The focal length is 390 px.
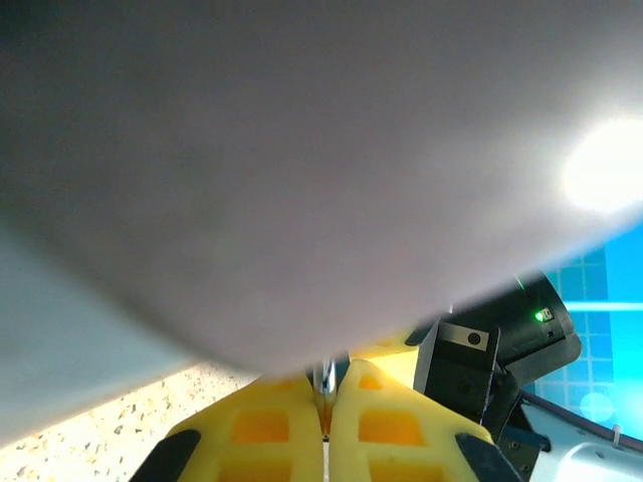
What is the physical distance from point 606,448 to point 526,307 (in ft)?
0.39

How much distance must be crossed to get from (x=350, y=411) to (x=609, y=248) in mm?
684

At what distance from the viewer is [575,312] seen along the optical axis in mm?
601

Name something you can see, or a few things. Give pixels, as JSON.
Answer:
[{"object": "key", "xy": [324, 378]}]

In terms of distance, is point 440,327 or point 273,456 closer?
point 273,456

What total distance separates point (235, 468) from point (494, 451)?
3.8 centimetres

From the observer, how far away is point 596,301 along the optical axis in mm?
594

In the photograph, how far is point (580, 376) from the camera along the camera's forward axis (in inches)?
23.30

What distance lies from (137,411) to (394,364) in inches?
4.23

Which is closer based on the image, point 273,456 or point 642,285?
point 273,456

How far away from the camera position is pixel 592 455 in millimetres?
257

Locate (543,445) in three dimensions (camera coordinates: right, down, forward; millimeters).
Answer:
(148, 136, 258)

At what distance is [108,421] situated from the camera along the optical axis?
0.472 feet

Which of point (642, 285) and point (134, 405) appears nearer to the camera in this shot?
point (134, 405)

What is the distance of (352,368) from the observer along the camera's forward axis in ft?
0.28

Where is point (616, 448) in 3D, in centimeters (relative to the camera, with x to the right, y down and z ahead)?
(20.4, 14.4, 26.8)

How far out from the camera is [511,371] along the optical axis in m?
0.26

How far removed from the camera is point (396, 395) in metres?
0.07
